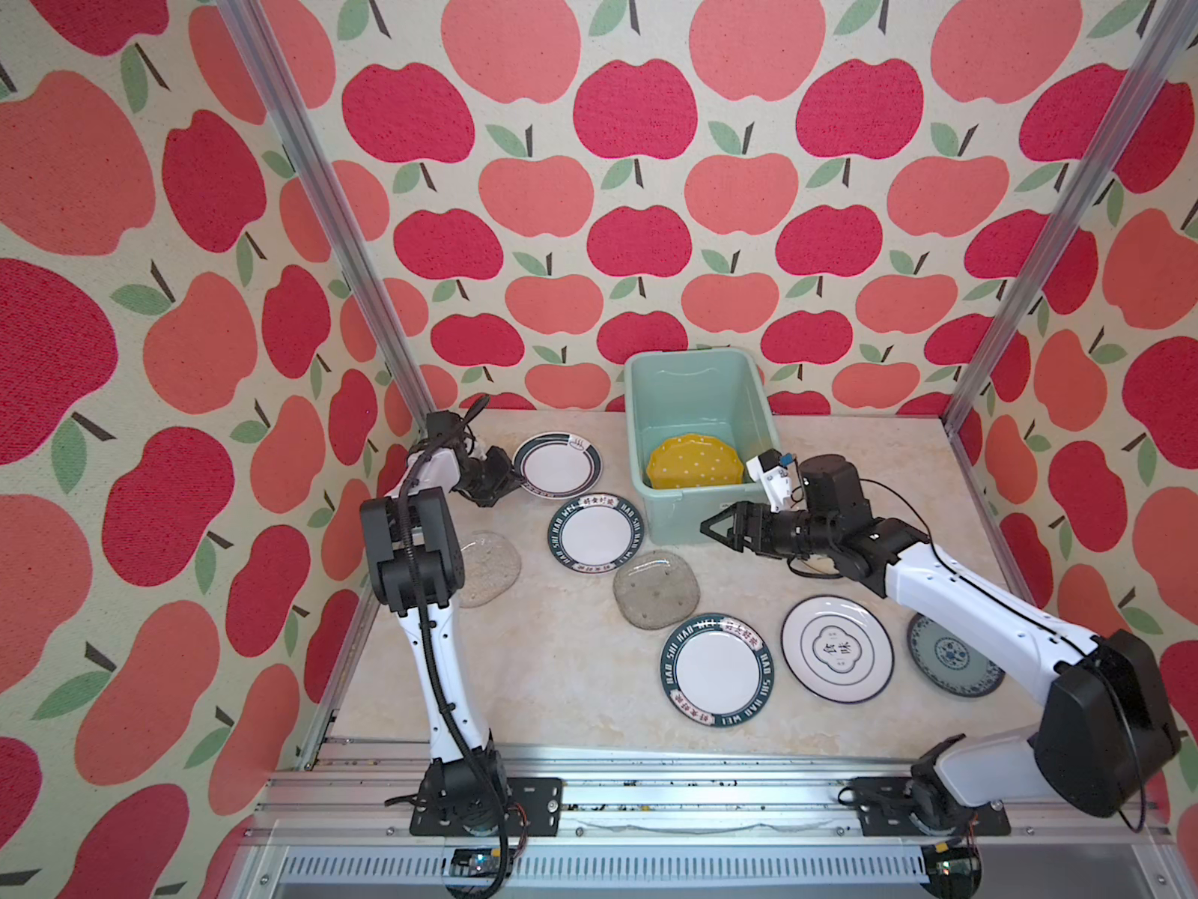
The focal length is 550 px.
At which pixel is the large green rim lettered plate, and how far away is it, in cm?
(717, 670), 87.1 cm
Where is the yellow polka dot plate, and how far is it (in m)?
(681, 462), 1.141 m
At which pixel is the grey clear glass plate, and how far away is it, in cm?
(654, 588), 97.4 cm
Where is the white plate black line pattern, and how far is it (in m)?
(836, 648), 0.895 m
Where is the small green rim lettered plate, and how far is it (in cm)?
(599, 531), 103.9 cm
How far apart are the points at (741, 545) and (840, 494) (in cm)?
14.9
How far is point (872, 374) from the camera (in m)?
1.19
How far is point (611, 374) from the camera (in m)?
1.18
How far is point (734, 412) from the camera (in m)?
1.17
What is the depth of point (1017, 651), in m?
0.47
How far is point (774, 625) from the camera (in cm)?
92.5
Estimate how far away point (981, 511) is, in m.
1.14
